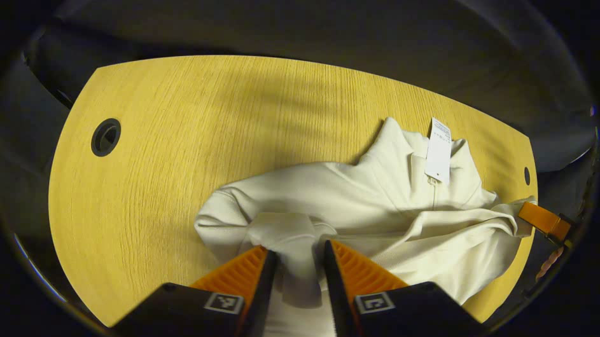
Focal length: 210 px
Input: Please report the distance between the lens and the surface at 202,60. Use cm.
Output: 20.1 cm, roughly.
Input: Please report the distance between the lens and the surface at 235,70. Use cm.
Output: 20.3 cm, roughly.
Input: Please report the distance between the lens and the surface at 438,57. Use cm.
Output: 17.1 cm, roughly.
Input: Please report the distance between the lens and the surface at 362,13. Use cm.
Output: 13.3 cm, roughly.
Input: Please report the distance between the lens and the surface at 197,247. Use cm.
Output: 15.5 cm, roughly.
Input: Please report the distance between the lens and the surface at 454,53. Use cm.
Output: 15.3 cm, roughly.
